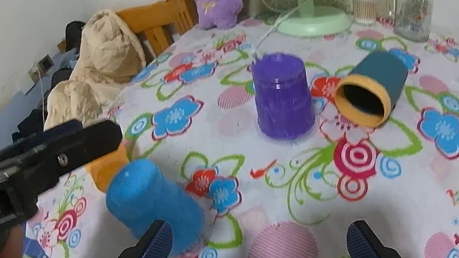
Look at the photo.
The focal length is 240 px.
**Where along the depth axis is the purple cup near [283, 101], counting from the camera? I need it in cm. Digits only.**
22.8

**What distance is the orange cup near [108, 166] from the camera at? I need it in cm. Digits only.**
23.8

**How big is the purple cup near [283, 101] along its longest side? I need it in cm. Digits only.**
9.4

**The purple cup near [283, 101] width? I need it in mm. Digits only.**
56

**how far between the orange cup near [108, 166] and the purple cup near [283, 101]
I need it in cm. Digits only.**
20.8

